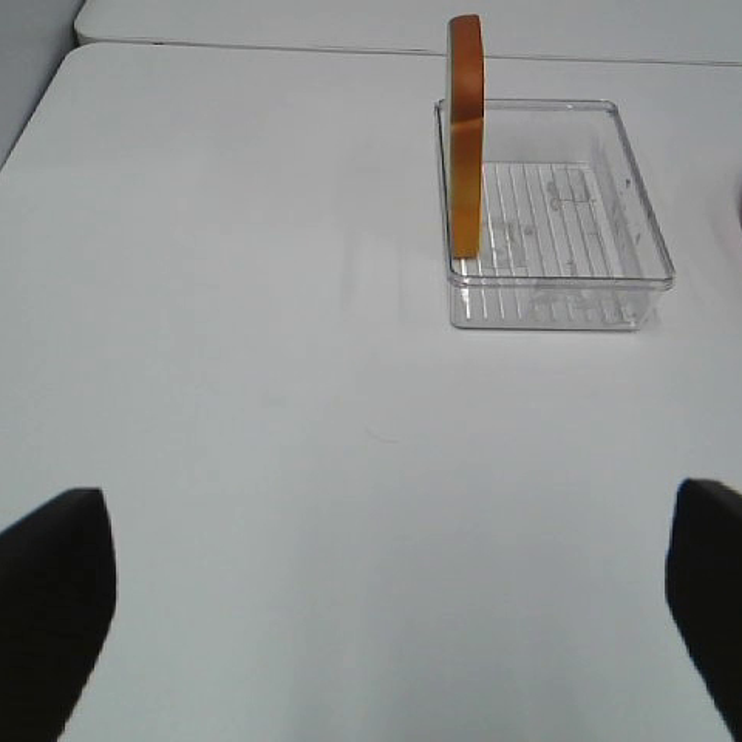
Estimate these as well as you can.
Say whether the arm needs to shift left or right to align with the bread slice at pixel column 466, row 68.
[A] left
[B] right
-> B
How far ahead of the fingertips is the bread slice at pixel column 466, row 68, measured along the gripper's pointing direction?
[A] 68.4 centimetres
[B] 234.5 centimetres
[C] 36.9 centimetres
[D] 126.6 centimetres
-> C
